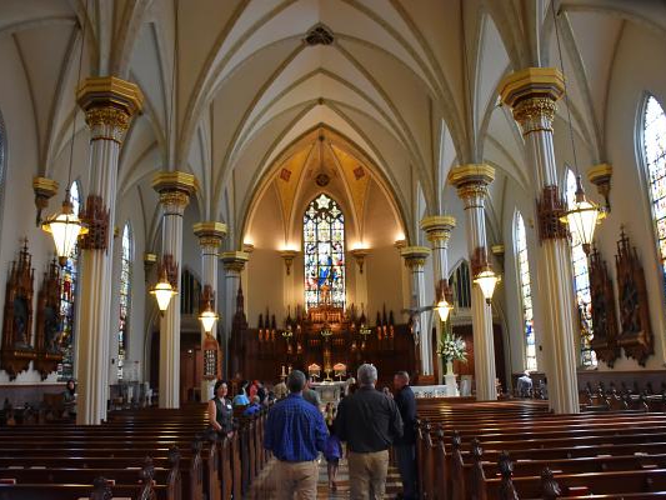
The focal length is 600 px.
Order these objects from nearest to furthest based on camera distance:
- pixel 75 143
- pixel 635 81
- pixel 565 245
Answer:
pixel 565 245 → pixel 635 81 → pixel 75 143

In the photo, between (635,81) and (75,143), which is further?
(75,143)

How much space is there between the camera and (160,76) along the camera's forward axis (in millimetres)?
17277

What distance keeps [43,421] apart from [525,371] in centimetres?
1968

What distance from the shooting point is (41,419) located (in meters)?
14.0

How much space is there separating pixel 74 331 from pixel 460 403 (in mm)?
13503

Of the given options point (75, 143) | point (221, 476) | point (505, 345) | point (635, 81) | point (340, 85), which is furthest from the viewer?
point (505, 345)

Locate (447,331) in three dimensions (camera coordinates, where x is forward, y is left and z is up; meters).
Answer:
(21.33, -4.05, -2.89)

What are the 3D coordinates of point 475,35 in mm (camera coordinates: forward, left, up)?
(16435, -3867, 5821)

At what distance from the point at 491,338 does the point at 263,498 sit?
9518mm

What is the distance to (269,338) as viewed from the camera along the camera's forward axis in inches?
1228

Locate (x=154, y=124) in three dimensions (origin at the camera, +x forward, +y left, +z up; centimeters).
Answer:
(1782, 529, 371)

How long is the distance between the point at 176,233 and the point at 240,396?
582 cm

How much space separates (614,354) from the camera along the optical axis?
18.6 m

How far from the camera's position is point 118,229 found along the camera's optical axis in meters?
25.4

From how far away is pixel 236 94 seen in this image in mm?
22583

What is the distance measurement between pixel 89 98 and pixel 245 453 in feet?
25.5

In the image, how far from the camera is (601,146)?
1916 cm

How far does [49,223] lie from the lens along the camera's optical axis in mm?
10028

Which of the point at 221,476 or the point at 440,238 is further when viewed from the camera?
the point at 440,238

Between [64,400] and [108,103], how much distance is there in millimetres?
9376

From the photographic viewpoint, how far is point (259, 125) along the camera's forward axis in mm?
24666

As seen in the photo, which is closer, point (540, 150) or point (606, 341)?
point (540, 150)
